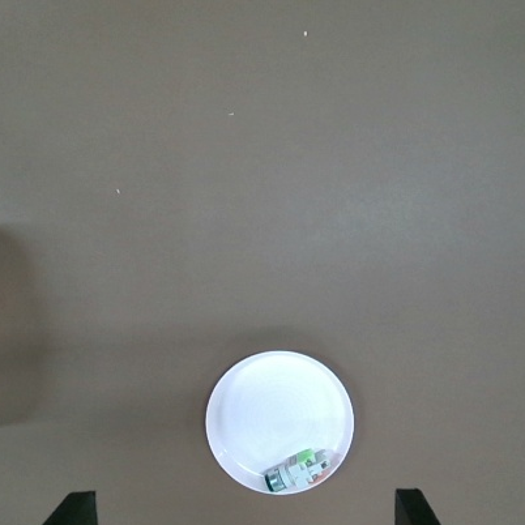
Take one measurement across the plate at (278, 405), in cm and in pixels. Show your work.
Actual size ≈ 18.3 cm
Edge pixels: (206, 423), (353, 423)
Apparent size = 353 − 206 = 147 px
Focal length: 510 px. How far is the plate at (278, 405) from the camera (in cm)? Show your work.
Distance from the camera = focal length × actual size / apparent size = 510 × 18.3 / 147 = 63.5 cm
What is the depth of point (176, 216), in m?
0.621
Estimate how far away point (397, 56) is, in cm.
59.5
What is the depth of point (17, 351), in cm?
64.3
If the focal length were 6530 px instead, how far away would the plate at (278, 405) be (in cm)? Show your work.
Distance from the camera = focal length × actual size / apparent size = 6530 × 18.3 / 147 = 812.9 cm
